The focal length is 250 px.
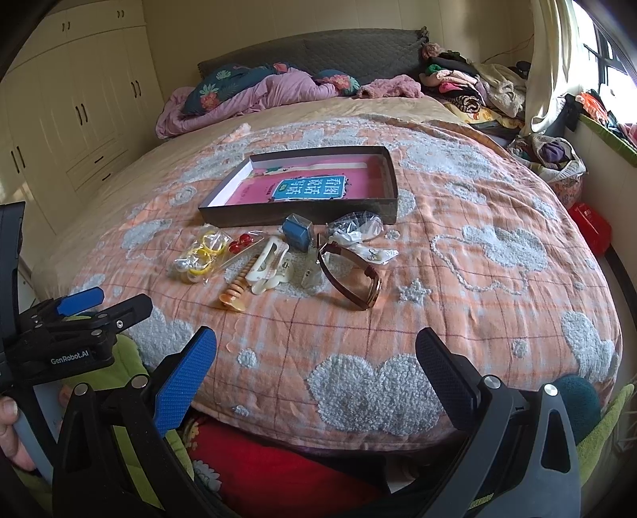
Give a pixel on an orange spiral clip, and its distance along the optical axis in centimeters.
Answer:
(235, 292), 26.7 centimeters

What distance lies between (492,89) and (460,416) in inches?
75.48

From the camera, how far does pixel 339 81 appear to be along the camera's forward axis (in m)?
1.299

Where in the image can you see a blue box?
(297, 231)

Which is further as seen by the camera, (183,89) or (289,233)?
(183,89)

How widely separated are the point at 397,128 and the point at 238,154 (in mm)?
511

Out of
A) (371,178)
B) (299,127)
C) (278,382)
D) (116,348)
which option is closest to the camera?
(278,382)

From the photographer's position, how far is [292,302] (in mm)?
261

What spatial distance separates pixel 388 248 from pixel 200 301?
242 millimetres

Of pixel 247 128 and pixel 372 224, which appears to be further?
pixel 247 128

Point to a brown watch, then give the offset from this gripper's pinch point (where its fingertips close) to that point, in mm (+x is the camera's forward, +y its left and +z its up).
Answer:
(352, 279), offset (145, -40, 17)

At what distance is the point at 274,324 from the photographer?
0.810ft

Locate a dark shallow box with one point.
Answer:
(279, 217)

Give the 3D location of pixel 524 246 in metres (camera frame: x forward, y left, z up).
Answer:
(0.259, -0.303, 0.022)

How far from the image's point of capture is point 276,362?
0.225m

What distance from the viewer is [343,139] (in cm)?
59.6

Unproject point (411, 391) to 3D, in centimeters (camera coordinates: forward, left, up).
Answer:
(18.7, -8.6, -11.7)

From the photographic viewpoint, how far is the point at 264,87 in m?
1.307

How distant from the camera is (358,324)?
0.756 ft

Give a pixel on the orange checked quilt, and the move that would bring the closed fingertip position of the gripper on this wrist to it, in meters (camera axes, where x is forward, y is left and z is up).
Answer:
(478, 279), offset (0.107, -0.185, 0.017)

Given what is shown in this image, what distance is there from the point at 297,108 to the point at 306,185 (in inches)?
41.83

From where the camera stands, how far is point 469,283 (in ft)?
0.767
